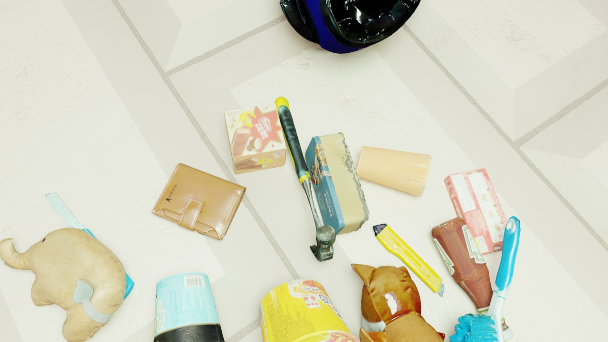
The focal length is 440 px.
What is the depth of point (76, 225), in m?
0.716
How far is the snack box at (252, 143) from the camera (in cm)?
78.4
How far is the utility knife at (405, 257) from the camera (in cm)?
75.1
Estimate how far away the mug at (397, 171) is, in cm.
78.5
